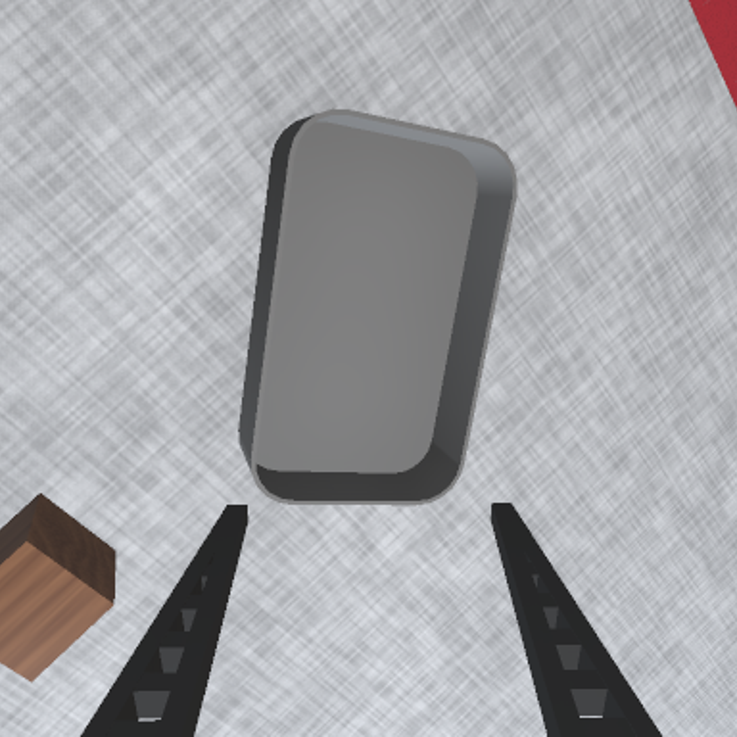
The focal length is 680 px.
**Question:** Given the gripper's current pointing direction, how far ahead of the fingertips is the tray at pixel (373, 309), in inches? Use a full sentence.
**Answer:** For the fingertips to be even with the tray at pixel (373, 309), the arm must advance 6.8 inches.

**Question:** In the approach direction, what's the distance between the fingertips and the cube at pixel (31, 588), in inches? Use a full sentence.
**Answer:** The along-axis distance from the fingertips to the cube at pixel (31, 588) works out to 3.1 inches.

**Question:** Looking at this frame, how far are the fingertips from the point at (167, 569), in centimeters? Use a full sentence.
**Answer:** The point at (167, 569) sits 20.0 centimeters from the gripper's fingertips.

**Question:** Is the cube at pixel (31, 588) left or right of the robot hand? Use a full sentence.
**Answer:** The lateral correction needed for the cube at pixel (31, 588) is to the left.

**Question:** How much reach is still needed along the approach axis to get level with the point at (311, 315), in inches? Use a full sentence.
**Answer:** The forward distance from the fingertips along the gripper's axis to the point at (311, 315) is 6.4 inches.

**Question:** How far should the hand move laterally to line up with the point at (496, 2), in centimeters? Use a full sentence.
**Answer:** The off-center distance of the point at (496, 2) from the gripper centerline is 5.5 centimeters to the right.

